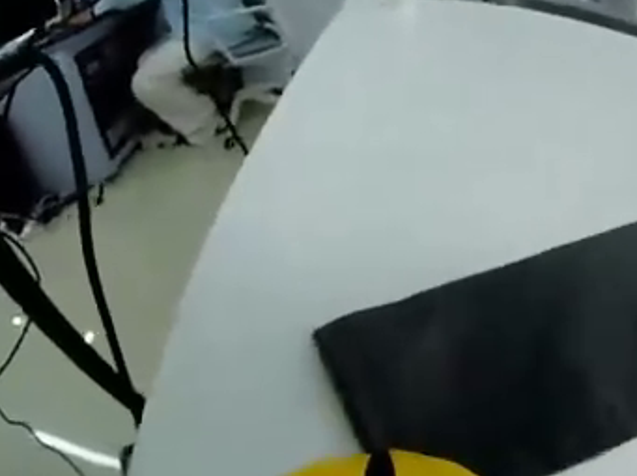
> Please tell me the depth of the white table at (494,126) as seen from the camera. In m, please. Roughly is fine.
Around 0.28 m
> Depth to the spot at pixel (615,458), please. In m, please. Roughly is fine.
Around 0.10 m
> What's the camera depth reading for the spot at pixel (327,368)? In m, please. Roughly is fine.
Around 0.15 m
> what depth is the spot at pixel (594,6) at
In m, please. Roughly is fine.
Around 1.40 m
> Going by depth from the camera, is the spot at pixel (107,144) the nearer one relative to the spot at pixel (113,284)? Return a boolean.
False
